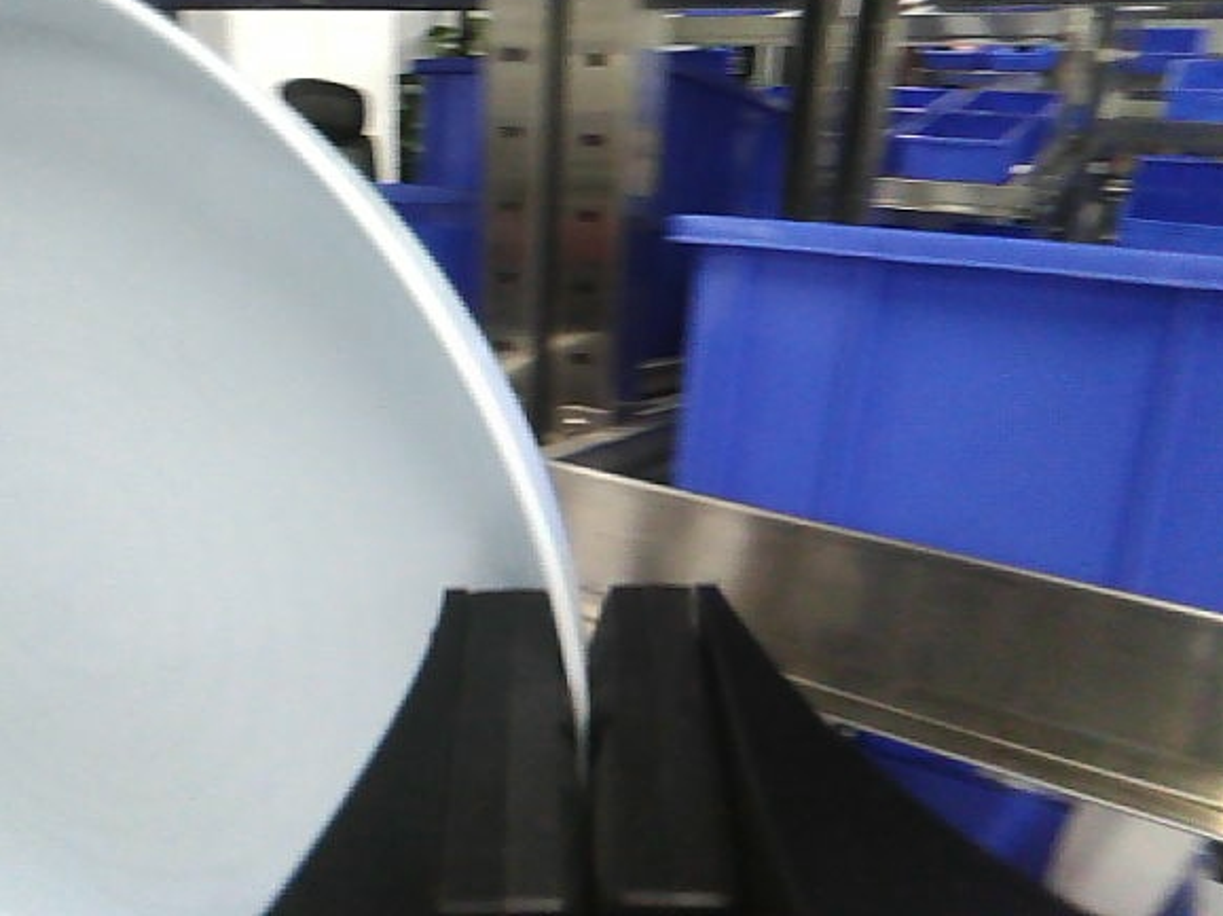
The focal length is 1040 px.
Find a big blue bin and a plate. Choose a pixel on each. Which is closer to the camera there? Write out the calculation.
Big blue bin: pixel (1023, 402), depth ≈ 49.0 cm
Plate: pixel (214, 438), depth ≈ 14.4 cm
Depths: 14.4 < 49.0
Answer: plate
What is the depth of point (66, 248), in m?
0.146
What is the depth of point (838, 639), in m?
0.529
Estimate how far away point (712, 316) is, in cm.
56.8
